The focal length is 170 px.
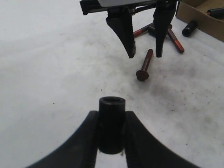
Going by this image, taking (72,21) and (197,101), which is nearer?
(197,101)

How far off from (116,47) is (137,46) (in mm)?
41

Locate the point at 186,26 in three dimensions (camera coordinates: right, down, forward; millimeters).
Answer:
(148, -99, 344)

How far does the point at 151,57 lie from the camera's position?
30.5 centimetres

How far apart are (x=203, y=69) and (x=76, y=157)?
28.5 centimetres

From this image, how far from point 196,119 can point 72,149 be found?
214mm

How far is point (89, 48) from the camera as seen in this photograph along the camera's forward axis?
1.114ft

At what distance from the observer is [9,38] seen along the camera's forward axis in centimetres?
37.2

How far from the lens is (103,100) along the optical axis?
0.114 meters

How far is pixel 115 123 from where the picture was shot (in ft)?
0.351

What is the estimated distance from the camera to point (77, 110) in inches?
10.05

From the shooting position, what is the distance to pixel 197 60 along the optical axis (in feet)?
0.998

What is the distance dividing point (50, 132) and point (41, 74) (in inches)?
4.38

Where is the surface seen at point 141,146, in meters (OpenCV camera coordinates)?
(0.013, 0.031, 0.076)

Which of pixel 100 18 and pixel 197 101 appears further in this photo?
pixel 100 18

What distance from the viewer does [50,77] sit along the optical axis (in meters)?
0.298

